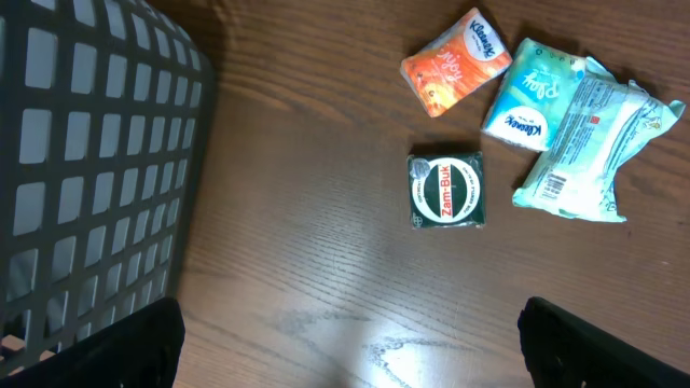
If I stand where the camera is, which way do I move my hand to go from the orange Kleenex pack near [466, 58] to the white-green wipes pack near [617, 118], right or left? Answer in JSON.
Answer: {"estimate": "right"}
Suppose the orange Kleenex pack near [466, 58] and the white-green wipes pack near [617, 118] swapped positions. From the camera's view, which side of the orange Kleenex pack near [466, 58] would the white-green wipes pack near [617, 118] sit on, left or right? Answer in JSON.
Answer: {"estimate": "left"}
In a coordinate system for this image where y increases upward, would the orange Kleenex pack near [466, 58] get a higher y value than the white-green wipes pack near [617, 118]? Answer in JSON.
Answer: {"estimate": "yes"}
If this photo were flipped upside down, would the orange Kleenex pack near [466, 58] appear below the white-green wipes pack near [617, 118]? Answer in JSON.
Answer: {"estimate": "yes"}
